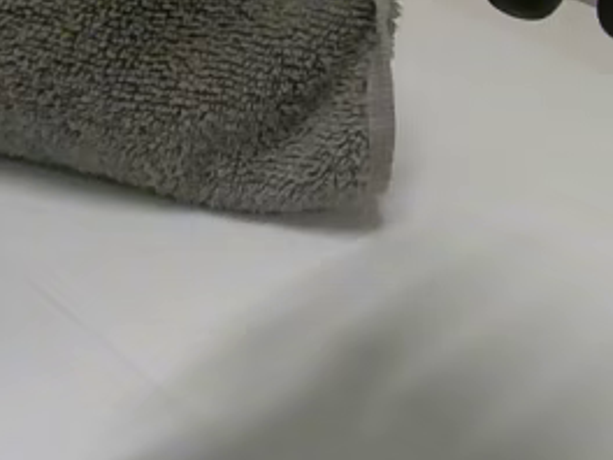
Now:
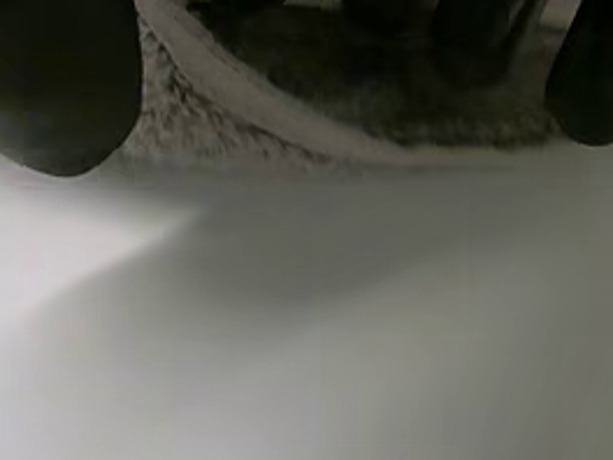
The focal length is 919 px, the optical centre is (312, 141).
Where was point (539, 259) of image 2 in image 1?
out of view
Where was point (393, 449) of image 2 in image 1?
out of view
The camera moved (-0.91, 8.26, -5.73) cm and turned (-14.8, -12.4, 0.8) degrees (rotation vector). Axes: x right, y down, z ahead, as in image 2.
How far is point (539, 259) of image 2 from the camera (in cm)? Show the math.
Same point in image 1: out of view, so can't triangulate
Estimated depth ≈ 15.8 cm
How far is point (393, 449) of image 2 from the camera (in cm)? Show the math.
Same point in image 1: out of view, so can't triangulate
Estimated depth ≈ 13.4 cm
